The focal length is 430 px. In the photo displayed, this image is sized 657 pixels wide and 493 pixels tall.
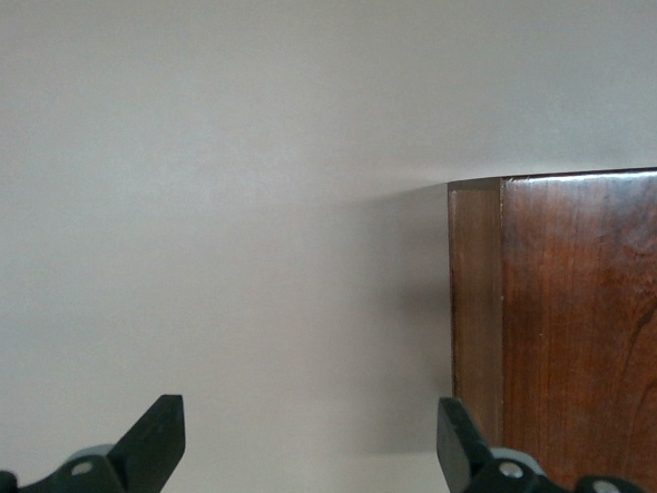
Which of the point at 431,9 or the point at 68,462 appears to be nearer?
the point at 68,462

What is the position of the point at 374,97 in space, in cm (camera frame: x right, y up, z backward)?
(6.4, 20.6, -59.8)

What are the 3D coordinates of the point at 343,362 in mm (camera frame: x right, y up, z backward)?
(23, -174, -643)

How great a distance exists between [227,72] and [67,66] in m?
0.226

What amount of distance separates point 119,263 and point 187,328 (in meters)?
0.139

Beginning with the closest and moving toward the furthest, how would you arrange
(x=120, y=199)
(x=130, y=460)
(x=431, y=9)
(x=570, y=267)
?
(x=130, y=460) < (x=570, y=267) < (x=431, y=9) < (x=120, y=199)

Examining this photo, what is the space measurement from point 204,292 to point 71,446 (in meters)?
0.337

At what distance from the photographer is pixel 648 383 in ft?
1.350

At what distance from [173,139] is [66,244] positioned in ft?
0.737

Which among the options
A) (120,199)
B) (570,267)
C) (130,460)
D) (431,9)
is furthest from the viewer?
(120,199)

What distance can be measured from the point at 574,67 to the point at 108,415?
85.2cm

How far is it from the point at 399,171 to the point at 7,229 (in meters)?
0.580

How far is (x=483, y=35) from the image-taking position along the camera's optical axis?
582 mm

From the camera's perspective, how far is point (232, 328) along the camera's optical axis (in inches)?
25.39

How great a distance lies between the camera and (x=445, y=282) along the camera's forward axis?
2.043 feet

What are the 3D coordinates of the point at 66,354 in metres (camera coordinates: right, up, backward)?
(-0.402, -0.166, -0.660)

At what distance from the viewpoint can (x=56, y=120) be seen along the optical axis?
0.621 metres

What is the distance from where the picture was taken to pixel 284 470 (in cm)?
66.8

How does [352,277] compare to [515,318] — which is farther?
[352,277]

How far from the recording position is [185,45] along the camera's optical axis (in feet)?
1.973

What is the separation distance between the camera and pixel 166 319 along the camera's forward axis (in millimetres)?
648

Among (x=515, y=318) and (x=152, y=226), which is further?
(x=152, y=226)

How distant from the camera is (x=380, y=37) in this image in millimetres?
589
